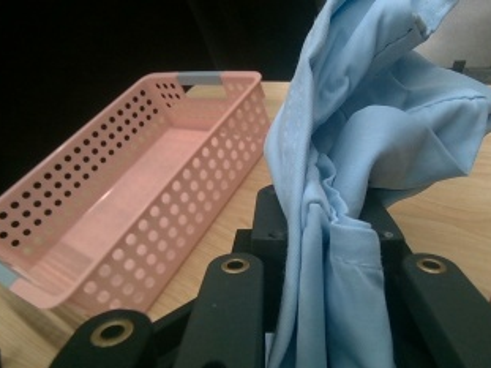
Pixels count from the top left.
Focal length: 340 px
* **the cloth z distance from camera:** 88mm
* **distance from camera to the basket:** 437mm
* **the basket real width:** 281mm
